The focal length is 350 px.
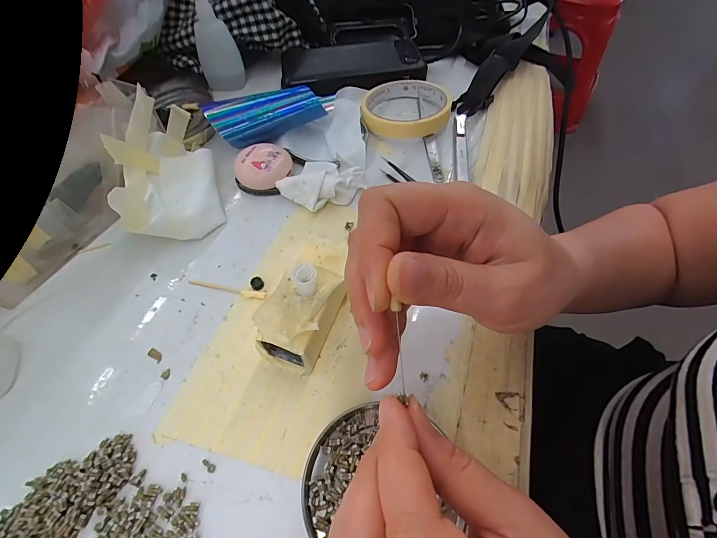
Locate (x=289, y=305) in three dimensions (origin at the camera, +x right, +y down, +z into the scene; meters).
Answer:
(-0.040, 0.022, 0.206)

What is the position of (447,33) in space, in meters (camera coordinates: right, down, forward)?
(0.114, -0.302, 0.451)

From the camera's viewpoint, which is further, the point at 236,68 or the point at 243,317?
the point at 236,68

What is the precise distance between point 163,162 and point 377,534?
299 mm

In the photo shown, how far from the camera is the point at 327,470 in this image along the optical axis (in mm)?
181

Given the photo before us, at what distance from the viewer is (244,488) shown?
0.184 metres

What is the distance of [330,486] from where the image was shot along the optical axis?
178mm

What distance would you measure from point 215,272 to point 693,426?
1.019 ft

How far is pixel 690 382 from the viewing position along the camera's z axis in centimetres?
20.5

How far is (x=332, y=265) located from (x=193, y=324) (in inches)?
4.12

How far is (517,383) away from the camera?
8.22 inches

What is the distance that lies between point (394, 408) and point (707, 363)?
0.643ft

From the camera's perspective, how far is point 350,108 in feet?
1.165

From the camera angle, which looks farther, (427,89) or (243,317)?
(427,89)

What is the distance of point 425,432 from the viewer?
0.426ft

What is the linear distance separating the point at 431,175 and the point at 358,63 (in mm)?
170

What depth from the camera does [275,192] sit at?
30.1cm

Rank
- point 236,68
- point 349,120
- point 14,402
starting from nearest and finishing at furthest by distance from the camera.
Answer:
point 14,402, point 349,120, point 236,68

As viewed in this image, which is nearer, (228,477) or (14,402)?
(228,477)

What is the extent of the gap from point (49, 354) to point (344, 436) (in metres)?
0.200

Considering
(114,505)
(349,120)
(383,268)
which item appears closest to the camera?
(383,268)

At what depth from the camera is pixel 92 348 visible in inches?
9.03

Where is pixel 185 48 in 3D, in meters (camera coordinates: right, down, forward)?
(-0.194, -0.248, 0.394)
